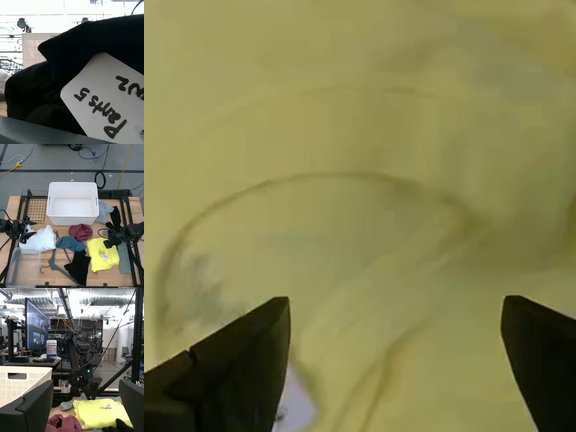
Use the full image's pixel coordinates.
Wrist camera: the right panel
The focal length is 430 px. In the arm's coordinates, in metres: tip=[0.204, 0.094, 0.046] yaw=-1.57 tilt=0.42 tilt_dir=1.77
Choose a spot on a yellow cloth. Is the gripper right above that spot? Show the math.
Yellow cloth: pixel (365, 198)
Where the gripper would land: (423, 266)
Offset right in the image ≈ -0.019 m
Offset up in the image ≈ 0.020 m
Image right, in the arm's axes = (cos(yaw), sin(yaw)) = (cos(-1.57), sin(-1.57)) = (0.001, -1.000)
Image up, in the arm's axes = (-sin(yaw), cos(yaw)) = (1.000, 0.001)
Move = offset right * image right + offset up * image up = -0.019 * (0.001, -1.000) + 0.020 * (1.000, 0.001) = (0.020, 0.019) m
Goal = tip + move = (0.204, 0.094) + (0.020, 0.019) = (0.224, 0.113) m
Distance to move = sqrt(0.020^2 + 0.019^2) = 0.028 m
Lined up (within 0.02 m)? 0.028 >= 0.02, so no
